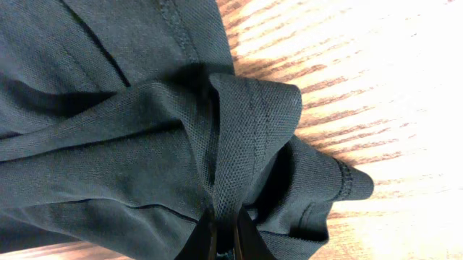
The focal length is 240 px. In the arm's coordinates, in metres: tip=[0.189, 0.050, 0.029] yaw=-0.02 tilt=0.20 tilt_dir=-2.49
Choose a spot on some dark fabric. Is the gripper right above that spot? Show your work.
Dark fabric: pixel (148, 138)
Going straight down, the gripper lands at: (241, 151)
Gap right in the picture ≈ -0.044 m
Gap up in the picture ≈ 0.016 m
Picture right, in the arm's axes = (cos(yaw), sin(yaw)) = (cos(-0.02), sin(-0.02)) = (1.000, -0.020)
Picture up, in the arm's axes = (-sin(yaw), cos(yaw)) = (0.020, 1.000)
Move = gap right · picture right + gap up · picture up = -0.044 · (1.000, -0.020) + 0.016 · (0.020, 1.000) = (-0.044, 0.017) m
Goal = tip + move = (0.189, 0.050) + (-0.044, 0.017) = (0.145, 0.067) m
Distance to move = √((-0.044)² + 0.017²) = 0.047 m
Lined up (within 0.02 m)? 0.047 ≥ 0.02, so no
